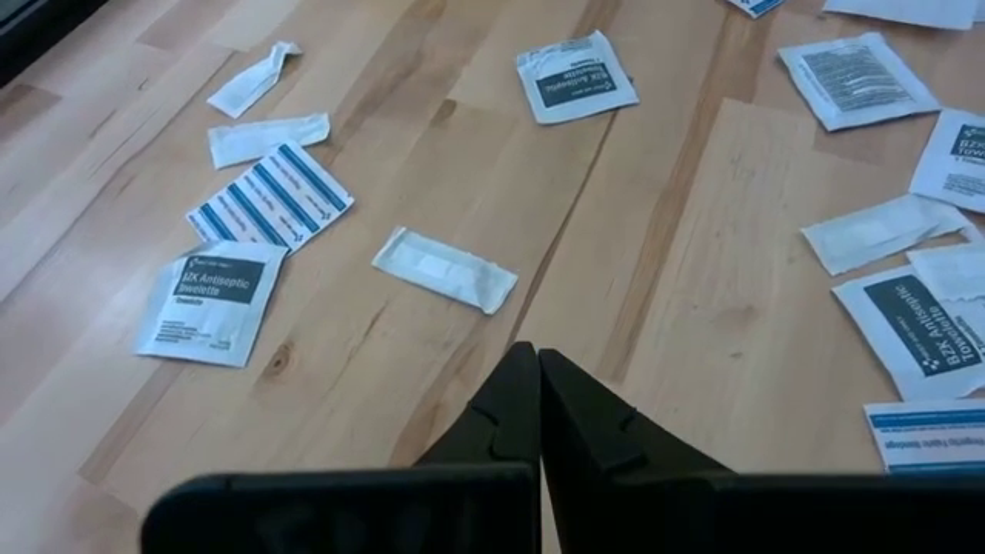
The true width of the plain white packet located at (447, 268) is 0.9 in.
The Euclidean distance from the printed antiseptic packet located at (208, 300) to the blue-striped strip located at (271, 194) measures 2.3 in.
